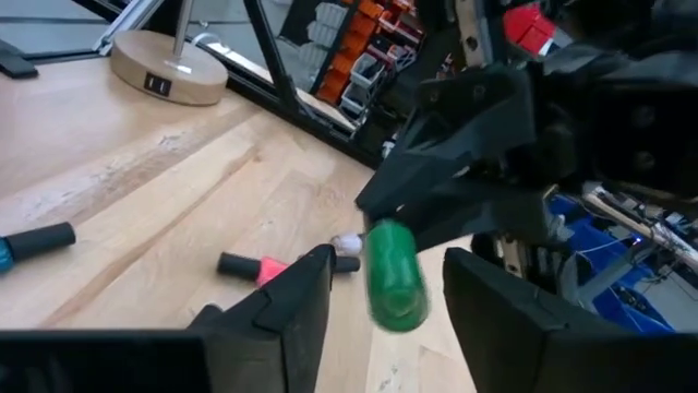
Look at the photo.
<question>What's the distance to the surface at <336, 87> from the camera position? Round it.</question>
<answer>250 centimeters</answer>
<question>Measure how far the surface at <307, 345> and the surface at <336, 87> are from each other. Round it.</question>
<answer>256 centimeters</answer>
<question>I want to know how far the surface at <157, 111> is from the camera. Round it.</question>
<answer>41 centimeters</answer>
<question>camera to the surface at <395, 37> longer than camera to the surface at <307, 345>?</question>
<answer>yes</answer>
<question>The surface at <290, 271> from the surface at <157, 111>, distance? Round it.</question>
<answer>40 centimeters</answer>
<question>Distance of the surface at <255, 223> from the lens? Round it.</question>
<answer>34 centimeters</answer>
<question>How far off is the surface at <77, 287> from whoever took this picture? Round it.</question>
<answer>21 centimeters</answer>
